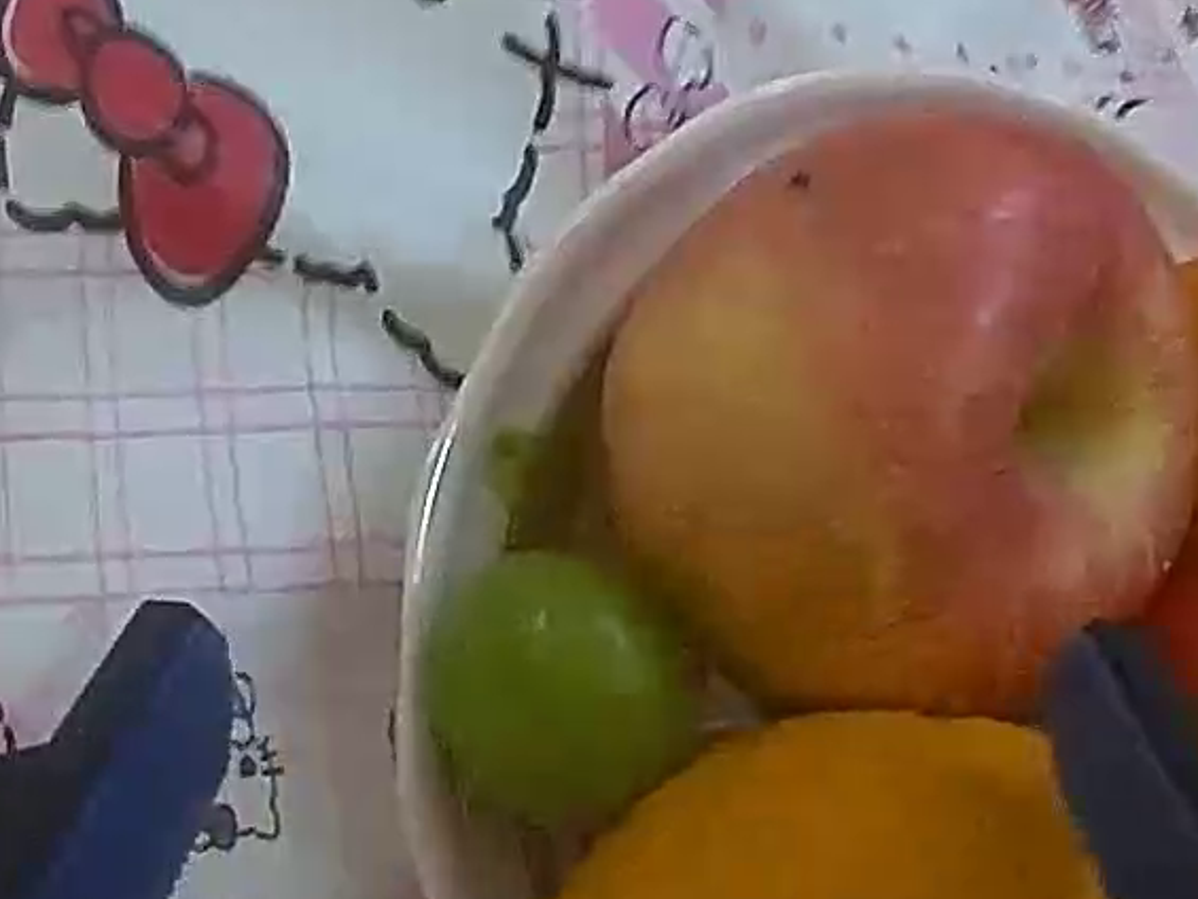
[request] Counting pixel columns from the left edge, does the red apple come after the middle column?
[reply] yes
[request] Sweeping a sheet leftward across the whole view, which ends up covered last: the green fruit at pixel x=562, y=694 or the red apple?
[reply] the green fruit
